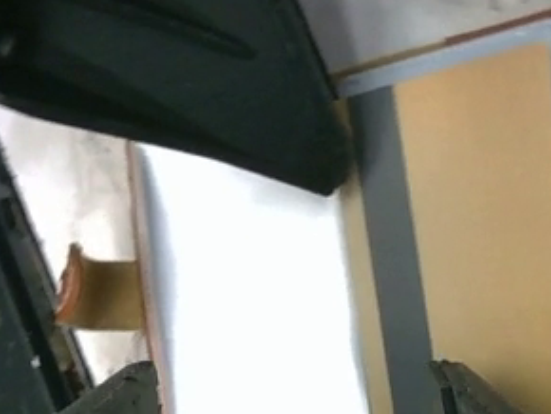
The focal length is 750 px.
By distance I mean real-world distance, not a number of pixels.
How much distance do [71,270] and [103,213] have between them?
0.111 feet

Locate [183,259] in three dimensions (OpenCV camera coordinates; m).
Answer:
(-0.027, 0.016, 0.222)

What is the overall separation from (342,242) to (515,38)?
0.206ft

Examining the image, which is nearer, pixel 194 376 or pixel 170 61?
pixel 170 61

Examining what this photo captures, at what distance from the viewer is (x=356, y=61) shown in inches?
7.52

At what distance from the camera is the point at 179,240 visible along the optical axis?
22.3cm

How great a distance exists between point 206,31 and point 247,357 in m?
0.097

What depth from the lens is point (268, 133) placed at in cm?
16.2

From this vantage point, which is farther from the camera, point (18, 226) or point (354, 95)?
point (18, 226)

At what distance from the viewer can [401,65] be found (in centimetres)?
17.5

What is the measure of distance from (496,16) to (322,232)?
0.216 ft

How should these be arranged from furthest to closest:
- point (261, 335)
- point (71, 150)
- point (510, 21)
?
point (71, 150) → point (261, 335) → point (510, 21)

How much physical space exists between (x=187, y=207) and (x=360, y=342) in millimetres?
68

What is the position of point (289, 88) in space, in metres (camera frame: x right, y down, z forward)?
(0.003, -0.024, 0.158)

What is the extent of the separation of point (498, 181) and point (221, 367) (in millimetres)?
100

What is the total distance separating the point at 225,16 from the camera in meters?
0.150

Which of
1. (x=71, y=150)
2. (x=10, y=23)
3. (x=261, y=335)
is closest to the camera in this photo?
(x=10, y=23)

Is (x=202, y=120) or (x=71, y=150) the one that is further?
(x=71, y=150)

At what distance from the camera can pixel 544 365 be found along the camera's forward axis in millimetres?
151

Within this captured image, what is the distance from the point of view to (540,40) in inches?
5.97

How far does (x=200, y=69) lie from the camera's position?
155 mm

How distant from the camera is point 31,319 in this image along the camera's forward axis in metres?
0.280

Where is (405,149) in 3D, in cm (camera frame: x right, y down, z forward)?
(3.0, -1.3, 17.2)
